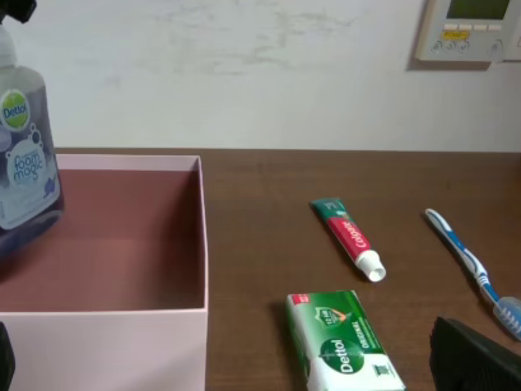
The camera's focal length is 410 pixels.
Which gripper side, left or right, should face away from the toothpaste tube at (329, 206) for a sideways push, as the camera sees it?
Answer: left
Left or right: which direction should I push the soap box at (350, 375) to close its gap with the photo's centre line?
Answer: left
